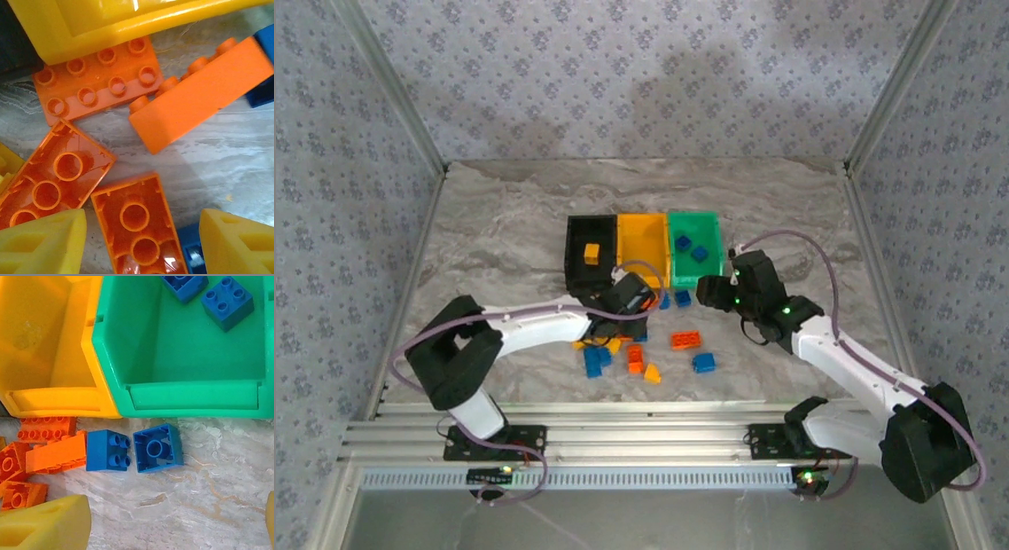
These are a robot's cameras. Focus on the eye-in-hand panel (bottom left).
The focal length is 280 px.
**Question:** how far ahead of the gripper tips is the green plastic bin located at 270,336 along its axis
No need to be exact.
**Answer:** 82 millimeters

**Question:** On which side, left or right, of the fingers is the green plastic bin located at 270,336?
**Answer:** right

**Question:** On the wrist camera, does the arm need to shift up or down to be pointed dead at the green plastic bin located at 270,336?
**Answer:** up

